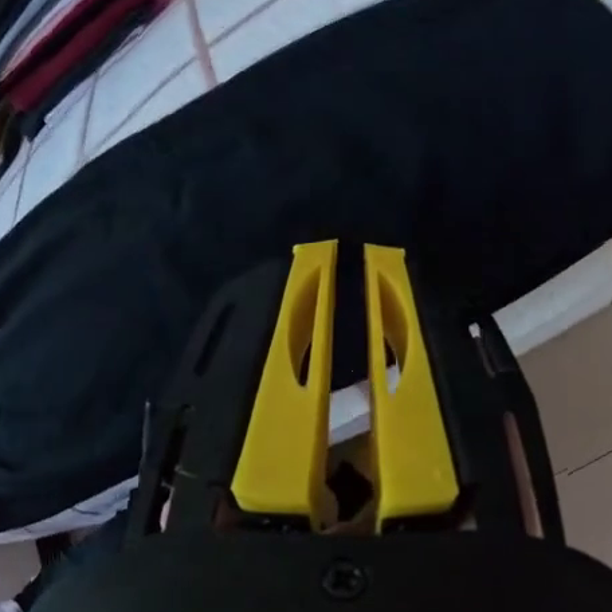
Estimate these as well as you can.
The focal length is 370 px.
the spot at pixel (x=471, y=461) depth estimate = 6.2 centimeters
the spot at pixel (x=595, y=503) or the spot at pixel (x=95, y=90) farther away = The spot at pixel (x=595, y=503)
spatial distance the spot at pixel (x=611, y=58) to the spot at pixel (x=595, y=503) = 73.8 centimeters
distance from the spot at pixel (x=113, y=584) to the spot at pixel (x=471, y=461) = 6.5 centimeters
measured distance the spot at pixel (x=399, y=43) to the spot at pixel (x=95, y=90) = 44.7 centimeters
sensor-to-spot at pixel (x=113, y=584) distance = 4.5 centimeters
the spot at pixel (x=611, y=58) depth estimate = 13.5 centimeters
